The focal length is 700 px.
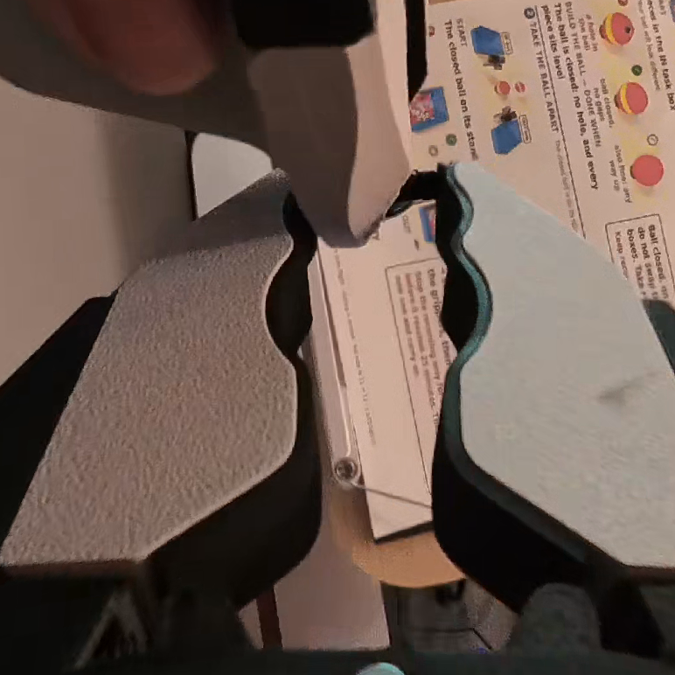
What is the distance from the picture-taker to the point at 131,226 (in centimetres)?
40.8

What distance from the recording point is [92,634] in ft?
0.212

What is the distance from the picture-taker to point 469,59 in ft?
1.243

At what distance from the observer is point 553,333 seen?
0.288ft

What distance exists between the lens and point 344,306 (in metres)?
0.383

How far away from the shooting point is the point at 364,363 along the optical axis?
1.274ft

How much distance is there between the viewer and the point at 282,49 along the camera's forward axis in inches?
2.90

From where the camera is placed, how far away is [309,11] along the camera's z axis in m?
0.068

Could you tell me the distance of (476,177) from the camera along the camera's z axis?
117 mm
